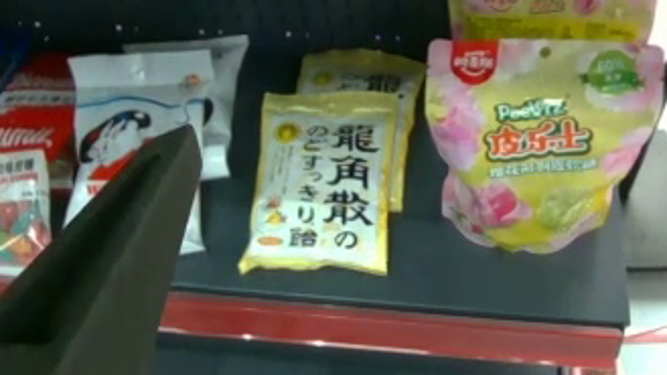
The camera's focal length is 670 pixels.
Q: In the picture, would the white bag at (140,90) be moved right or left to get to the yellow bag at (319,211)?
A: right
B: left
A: A: right
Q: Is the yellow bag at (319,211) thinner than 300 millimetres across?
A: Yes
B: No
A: A: Yes
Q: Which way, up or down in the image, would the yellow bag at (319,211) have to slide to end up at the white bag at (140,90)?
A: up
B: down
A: A: up
